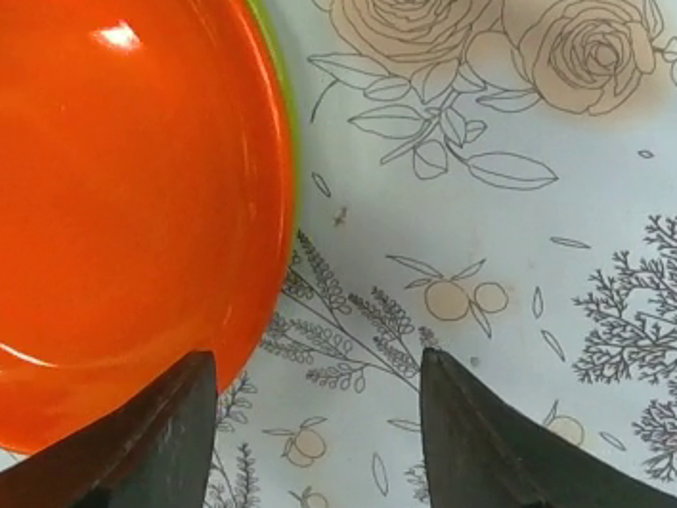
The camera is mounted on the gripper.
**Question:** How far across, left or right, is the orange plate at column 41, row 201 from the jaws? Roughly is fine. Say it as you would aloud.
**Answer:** Left by seven centimetres.

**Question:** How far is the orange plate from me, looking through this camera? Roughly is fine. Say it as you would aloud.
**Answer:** Twenty centimetres.

